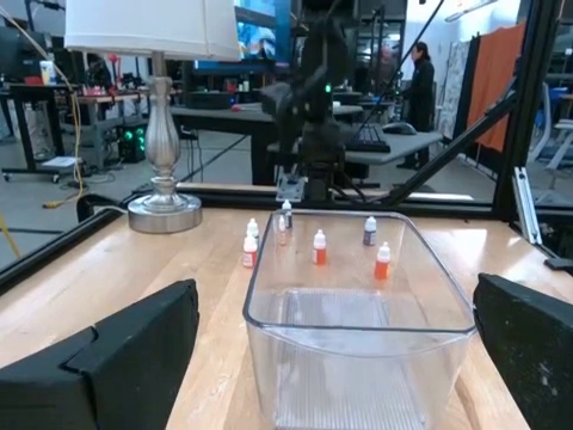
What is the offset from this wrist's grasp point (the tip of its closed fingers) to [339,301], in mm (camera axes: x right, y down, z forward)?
(49, 81, 341)

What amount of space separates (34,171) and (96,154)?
59.6 cm

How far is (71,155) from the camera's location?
14.237 ft

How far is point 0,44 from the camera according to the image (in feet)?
13.28

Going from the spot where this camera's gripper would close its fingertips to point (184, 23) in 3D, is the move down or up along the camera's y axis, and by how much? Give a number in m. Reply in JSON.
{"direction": "up", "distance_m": 0.298}

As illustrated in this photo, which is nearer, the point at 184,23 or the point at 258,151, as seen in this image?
the point at 184,23

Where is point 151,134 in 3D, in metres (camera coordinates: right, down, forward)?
(-0.224, -0.133, 0.647)

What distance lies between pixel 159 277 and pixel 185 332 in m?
0.43

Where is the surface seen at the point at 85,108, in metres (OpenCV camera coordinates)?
(-2.052, -1.090, 3.995)

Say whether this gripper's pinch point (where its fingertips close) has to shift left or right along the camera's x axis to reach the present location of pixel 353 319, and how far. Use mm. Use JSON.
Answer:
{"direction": "right", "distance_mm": 60}

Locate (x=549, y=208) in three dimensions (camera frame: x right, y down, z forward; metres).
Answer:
(0.493, -0.012, 0.703)

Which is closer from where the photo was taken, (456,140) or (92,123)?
(456,140)

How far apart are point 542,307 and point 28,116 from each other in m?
5.01

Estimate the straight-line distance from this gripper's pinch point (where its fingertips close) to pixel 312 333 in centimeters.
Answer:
14.6

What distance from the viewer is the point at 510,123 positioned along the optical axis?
0.67 m

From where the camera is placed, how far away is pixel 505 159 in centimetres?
68.6

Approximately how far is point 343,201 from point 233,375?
492 mm

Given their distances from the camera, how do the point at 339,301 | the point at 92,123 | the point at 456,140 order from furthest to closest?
the point at 92,123 > the point at 456,140 > the point at 339,301

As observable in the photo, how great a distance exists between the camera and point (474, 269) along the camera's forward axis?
532 mm

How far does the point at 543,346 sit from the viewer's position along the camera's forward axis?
0.08m

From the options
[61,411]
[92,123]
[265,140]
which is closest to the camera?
[61,411]

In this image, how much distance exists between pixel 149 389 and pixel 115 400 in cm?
1.3

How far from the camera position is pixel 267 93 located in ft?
1.77

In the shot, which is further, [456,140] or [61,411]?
[456,140]

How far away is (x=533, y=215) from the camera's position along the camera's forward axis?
0.64 meters

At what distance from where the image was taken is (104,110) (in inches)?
162.64

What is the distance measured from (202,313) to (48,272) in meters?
0.24
